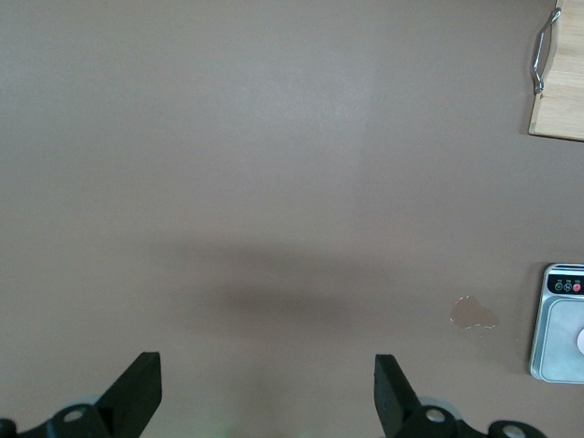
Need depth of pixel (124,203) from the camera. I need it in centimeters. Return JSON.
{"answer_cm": 58.2}

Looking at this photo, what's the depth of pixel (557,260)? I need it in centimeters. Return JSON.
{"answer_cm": 59.1}

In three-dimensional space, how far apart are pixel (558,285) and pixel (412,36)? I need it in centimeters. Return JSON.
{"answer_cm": 45.6}

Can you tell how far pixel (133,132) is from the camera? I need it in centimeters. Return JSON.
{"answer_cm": 56.4}

